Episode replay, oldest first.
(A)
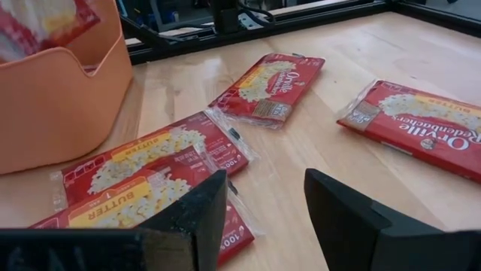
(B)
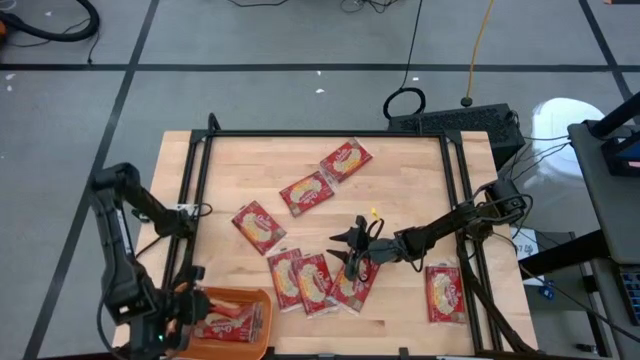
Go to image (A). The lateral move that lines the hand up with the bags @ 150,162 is 9.8 cm to the left.
